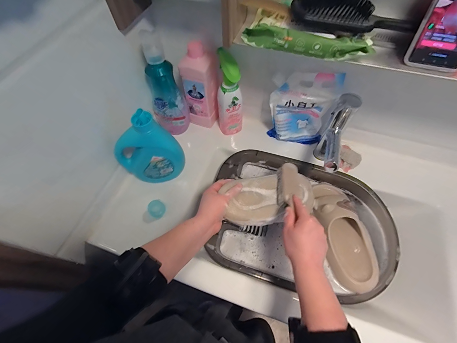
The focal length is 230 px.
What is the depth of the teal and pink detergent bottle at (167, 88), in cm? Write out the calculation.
Opposite edges: (141, 29), (180, 133)
Physical size ≈ 29.4 cm
Apparent size = sqrt((180 - 141)^2 + (133 - 29)^2) = 111 px
Depth = focal length * physical size / apparent size = 230 * 29.4 / 111 = 60.9 cm
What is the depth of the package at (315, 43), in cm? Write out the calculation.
Opposite edges: (252, 22), (373, 53)
Physical size ≈ 21.1 cm
Apparent size = sqrt((373 - 252)^2 + (53 - 22)^2) = 125 px
Depth = focal length * physical size / apparent size = 230 * 21.1 / 125 = 38.8 cm
